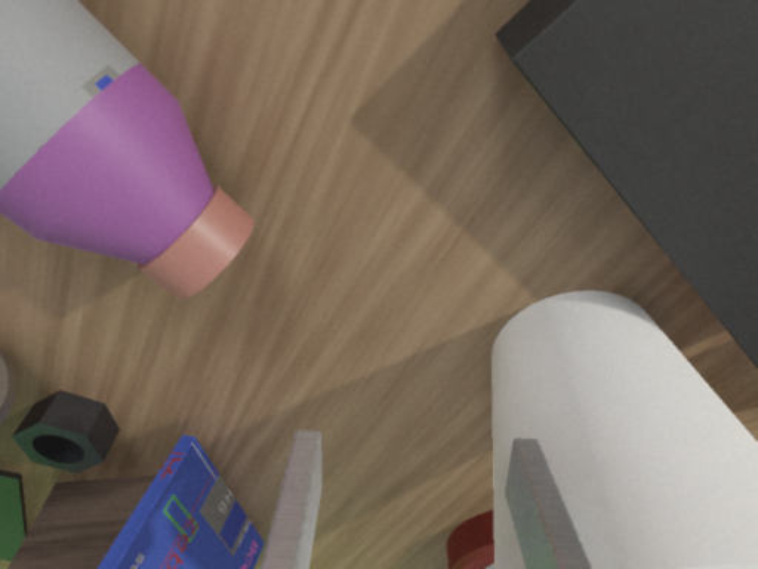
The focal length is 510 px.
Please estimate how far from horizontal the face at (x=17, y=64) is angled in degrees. 47
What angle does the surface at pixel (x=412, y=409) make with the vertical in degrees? 90
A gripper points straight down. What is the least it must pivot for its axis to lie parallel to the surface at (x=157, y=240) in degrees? 61
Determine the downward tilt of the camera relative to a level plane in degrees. 51
